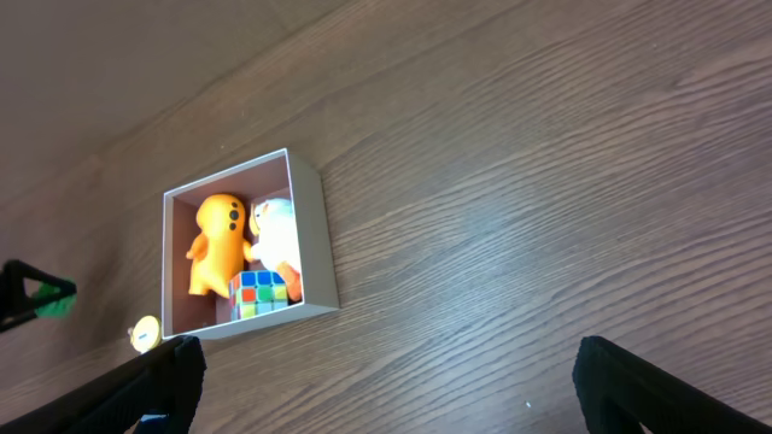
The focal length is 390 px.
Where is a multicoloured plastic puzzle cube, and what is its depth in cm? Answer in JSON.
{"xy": [258, 287], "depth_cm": 47.0}
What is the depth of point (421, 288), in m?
0.466
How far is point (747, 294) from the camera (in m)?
0.363
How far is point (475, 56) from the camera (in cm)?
53.2
